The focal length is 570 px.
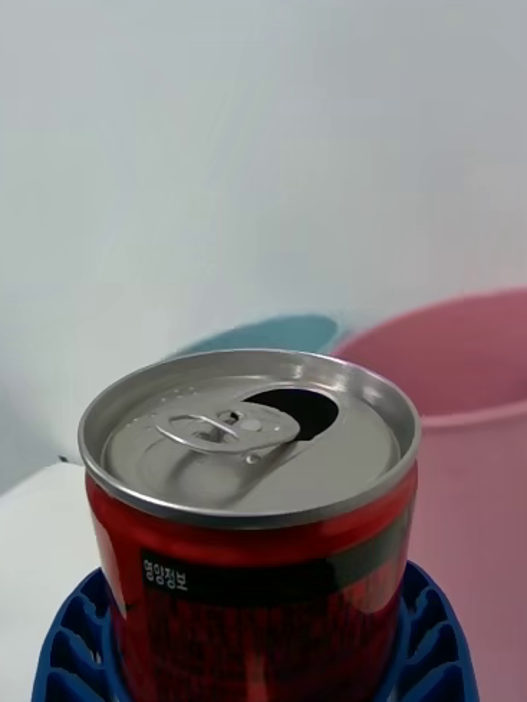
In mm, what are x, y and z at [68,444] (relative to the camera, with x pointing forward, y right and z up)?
(888, -312, -149)

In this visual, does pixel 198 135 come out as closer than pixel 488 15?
No

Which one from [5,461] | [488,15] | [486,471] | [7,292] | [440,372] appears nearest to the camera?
[486,471]

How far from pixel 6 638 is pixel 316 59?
0.586m

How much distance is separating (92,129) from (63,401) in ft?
1.410

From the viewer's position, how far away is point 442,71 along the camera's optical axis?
1.091ft

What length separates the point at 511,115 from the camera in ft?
1.049

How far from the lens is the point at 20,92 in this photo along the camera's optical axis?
1.928ft

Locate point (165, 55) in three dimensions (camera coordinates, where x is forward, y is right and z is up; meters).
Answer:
(0.451, -0.077, 0.233)

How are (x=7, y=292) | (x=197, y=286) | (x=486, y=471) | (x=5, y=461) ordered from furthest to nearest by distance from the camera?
(x=5, y=461)
(x=7, y=292)
(x=197, y=286)
(x=486, y=471)

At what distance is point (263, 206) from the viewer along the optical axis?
0.451 m

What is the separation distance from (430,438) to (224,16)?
33.3 cm

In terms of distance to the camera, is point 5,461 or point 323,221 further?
point 5,461

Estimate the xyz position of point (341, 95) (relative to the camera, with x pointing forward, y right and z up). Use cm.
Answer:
(37.6, 5.0, 16.7)

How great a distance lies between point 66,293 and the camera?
2.285 feet

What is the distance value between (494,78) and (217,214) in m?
0.239

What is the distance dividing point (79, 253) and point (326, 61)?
14.81 inches

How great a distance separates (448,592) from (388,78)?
296 millimetres

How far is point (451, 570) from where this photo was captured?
264mm

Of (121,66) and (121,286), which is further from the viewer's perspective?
(121,286)

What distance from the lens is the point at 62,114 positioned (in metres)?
0.560

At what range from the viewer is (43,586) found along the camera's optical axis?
0.612 metres

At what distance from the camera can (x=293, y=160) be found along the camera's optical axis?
417 millimetres
